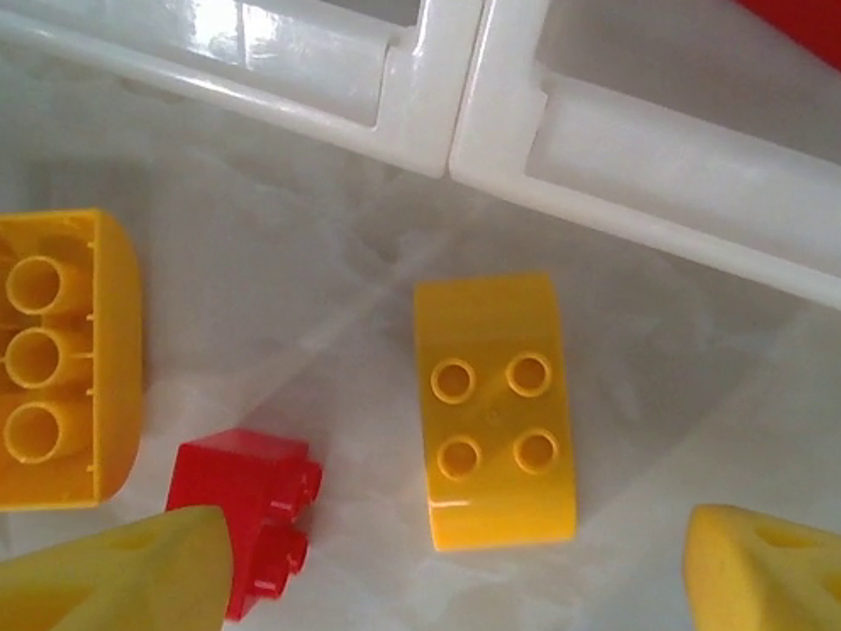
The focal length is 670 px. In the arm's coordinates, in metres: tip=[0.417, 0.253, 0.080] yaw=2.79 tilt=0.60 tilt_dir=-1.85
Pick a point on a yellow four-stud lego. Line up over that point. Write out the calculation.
Yellow four-stud lego: pixel (492, 409)
Where the gripper would land: (467, 487)
Error right in the picture ≈ 0.006 m
Error up in the picture ≈ 0.017 m
Picture right, in the arm's axes = (cos(yaw), sin(yaw)) = (cos(2.79), sin(2.79)) = (-0.939, 0.344)
Picture up, in the arm's axes = (-sin(yaw), cos(yaw)) = (-0.344, -0.939)
Move = error right × picture right + error up × picture up = 0.006 × (-0.939, 0.344) + 0.017 × (-0.344, -0.939) = (-0.011, -0.014) m
Goal = tip + move = (0.417, 0.253) + (-0.011, -0.014) = (0.406, 0.239) m
Distance to move = √((-0.011)² + (-0.014)²) = 0.018 m
Already lined up (within 0.02 m)? 0.018 < 0.02, so yes
